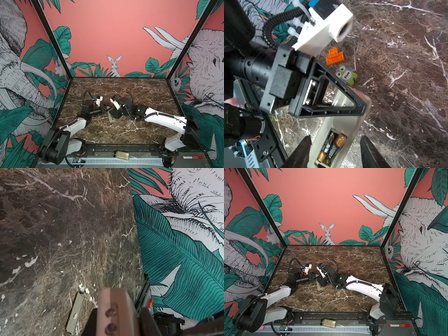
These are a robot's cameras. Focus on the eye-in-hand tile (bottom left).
(1) Looking at this photo, what's the depth of the small grey battery cover seen at 76,313 (centimeters)?
Solution: 31.0 centimeters
(2) Give the depth of point 149,316 relative to the camera. (in centimeters)
Solution: 8.8 centimeters
(3) From the camera, how far is point 90,286 (centimeters)?
Solution: 36.1 centimeters
